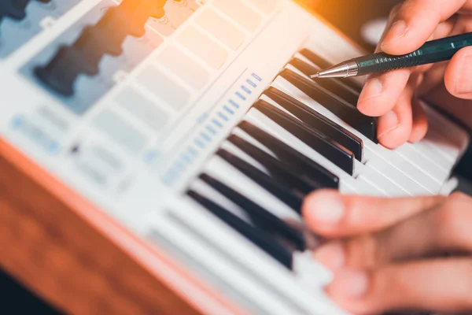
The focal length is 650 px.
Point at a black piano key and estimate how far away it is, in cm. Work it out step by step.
Position in the image: (259, 214)
Edge pixels: (201, 174), (305, 246)
Apparent size = sqrt((305 - 201)**2 + (246 - 174)**2) = 126 px
Real size ~ 5.3 cm
Distance from the camera = focal length * real size / apparent size = 650 * 5.3 / 126 = 27.3 cm
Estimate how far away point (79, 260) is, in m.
0.329
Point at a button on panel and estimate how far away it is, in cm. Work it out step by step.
Position in the image: (119, 131)
Edge pixels: (97, 115), (143, 147)
Apparent size = sqrt((143 - 97)**2 + (147 - 115)**2) = 56 px
Real size ~ 2.3 cm
Distance from the camera = focal length * real size / apparent size = 650 * 2.3 / 56 = 26.7 cm
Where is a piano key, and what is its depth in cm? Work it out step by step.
Position in the image: (371, 148)
Edge pixels: (277, 79), (429, 192)
Apparent size = sqrt((429 - 277)**2 + (192 - 79)**2) = 189 px
Real size ~ 9.4 cm
Distance from the camera = focal length * real size / apparent size = 650 * 9.4 / 189 = 32.3 cm
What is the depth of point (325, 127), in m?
0.316
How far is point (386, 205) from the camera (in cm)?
26.3
